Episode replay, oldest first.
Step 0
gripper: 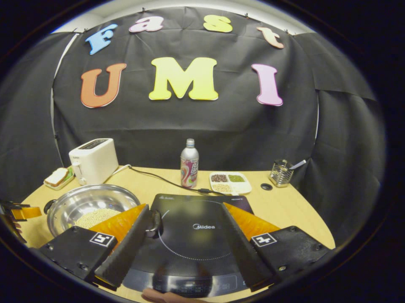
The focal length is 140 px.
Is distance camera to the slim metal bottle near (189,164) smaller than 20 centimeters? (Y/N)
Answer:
N
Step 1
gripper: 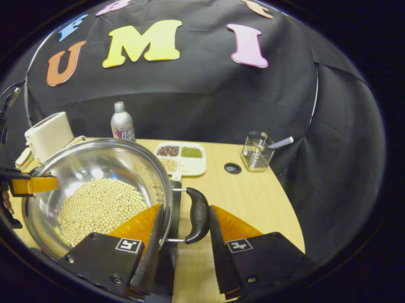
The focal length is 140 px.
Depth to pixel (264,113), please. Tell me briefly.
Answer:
It's about 56.0 centimeters away.
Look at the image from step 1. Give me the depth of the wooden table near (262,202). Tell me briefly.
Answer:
Somewhere near 28.4 centimeters.
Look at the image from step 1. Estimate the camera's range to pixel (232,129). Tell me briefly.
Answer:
Pixel (232,129) sits about 61.1 centimeters away.
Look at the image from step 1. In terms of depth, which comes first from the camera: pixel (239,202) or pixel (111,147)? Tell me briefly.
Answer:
The closer one is pixel (111,147).
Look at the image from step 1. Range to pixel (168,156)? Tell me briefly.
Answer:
Its depth is about 39.9 centimeters.
